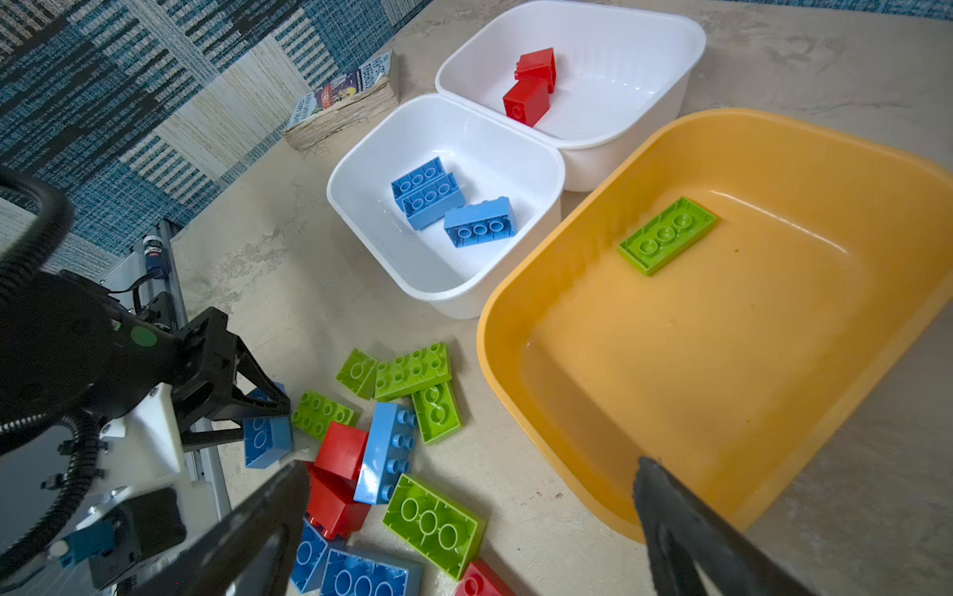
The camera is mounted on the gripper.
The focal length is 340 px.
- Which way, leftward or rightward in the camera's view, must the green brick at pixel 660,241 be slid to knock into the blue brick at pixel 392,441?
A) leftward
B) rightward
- A) leftward
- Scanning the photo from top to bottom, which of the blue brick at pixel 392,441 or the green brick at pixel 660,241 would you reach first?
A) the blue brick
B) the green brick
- B) the green brick
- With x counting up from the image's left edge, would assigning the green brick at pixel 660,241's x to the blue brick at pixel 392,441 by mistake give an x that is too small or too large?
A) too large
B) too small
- A) too large
